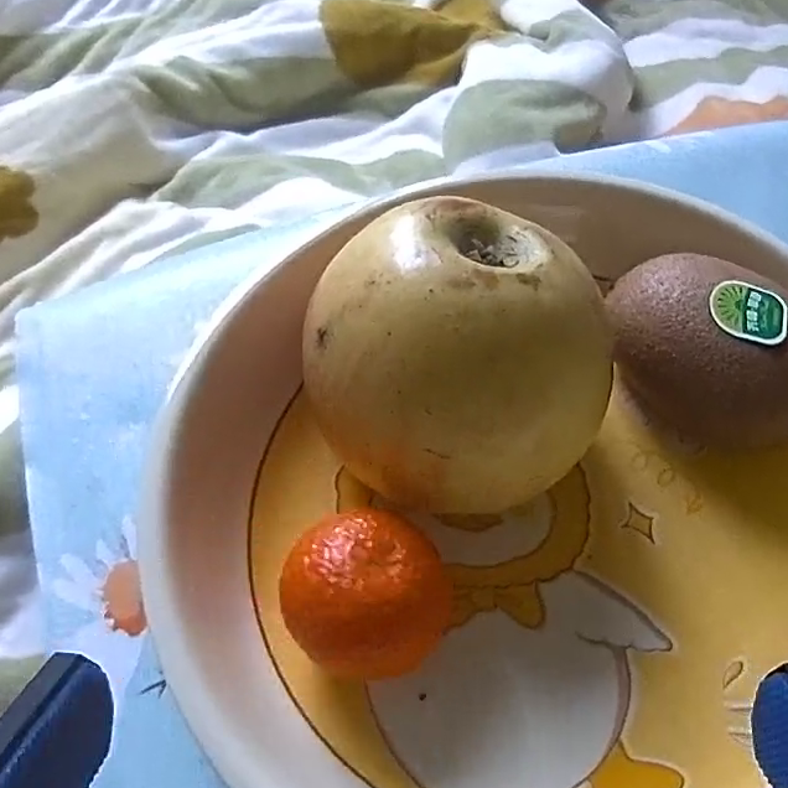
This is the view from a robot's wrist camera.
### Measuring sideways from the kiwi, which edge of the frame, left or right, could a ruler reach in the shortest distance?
right

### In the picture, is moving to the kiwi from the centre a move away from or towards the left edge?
away from

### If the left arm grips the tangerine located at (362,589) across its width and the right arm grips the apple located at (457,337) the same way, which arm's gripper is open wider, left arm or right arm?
right arm

